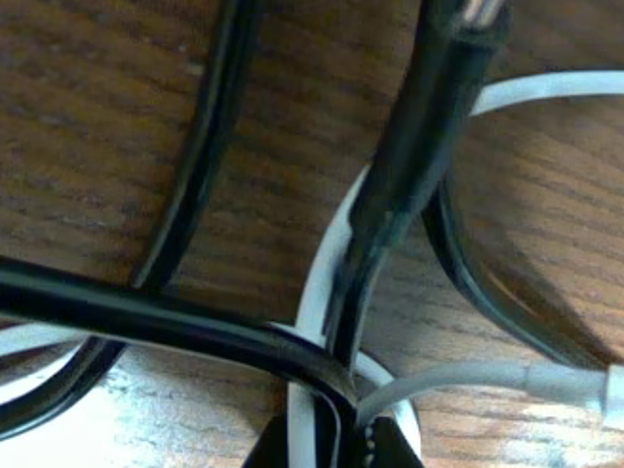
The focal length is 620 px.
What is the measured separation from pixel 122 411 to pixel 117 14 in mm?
53

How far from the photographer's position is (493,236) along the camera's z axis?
9.0 cm

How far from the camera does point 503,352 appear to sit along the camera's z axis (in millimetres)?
103

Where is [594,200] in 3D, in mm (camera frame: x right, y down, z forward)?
(43, -5, 92)

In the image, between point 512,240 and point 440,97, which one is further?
point 512,240

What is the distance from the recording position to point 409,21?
0.233 feet

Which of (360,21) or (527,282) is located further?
(527,282)

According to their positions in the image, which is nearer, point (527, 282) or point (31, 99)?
point (31, 99)

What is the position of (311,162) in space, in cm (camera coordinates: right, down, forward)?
(0.0, -0.9, 7.6)

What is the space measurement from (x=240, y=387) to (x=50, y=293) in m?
0.03

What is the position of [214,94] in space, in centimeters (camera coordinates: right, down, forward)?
(-1.1, -1.5, 6.8)

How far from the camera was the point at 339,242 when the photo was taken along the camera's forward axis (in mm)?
81

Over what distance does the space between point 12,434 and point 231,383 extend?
0.03 m

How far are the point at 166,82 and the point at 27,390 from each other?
4.4 cm

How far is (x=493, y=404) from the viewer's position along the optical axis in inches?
4.27

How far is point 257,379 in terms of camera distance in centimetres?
9.1

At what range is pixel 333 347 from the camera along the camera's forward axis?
0.281ft

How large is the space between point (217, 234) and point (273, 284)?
1.1 cm

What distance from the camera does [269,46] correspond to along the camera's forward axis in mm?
68

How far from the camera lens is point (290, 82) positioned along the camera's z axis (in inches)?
2.79

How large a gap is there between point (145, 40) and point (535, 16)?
46mm
